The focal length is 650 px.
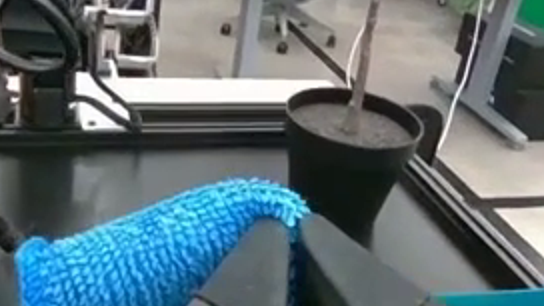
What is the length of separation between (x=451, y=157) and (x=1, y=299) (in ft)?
8.441

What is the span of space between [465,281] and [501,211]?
1.914 m

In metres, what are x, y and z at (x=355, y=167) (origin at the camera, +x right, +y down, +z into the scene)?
(0.066, 0.011, 0.536)

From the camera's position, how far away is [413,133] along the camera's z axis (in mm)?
571

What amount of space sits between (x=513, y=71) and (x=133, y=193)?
8.502 ft

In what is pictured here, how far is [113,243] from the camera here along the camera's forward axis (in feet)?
0.346

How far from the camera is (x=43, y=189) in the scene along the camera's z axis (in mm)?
562

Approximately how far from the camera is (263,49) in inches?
131.28

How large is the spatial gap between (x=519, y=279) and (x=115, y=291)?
50.6 cm

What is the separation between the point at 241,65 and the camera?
8.928 ft

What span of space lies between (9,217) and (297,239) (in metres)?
0.478

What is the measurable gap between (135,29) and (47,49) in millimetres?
1660

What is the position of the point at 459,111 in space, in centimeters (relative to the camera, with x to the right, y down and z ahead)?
(86.3, -19.9, 308.9)

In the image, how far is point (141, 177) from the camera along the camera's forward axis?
1.984ft

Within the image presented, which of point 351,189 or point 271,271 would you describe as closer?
point 271,271

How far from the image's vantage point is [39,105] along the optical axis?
0.615 meters

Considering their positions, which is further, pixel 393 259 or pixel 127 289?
pixel 393 259

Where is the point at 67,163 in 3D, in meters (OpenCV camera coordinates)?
(-0.196, 0.009, 0.604)

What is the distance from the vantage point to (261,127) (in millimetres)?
704

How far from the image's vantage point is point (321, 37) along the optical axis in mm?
3588
